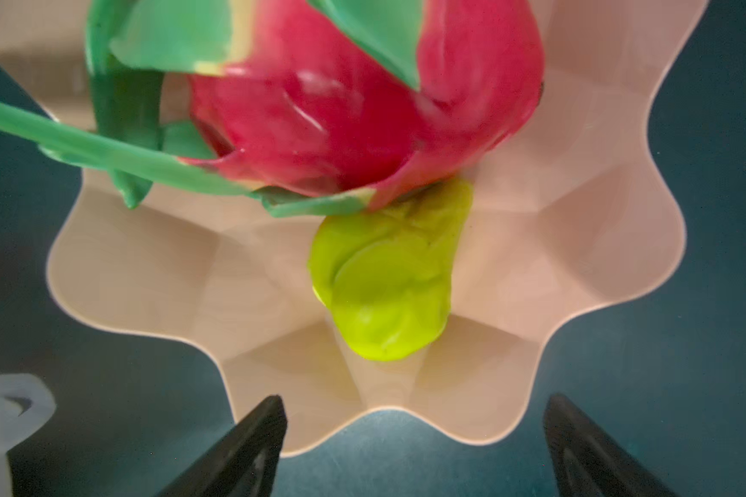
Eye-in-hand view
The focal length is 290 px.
Report fingertip-to-peach plate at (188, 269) range. Close to 13.2 cm.
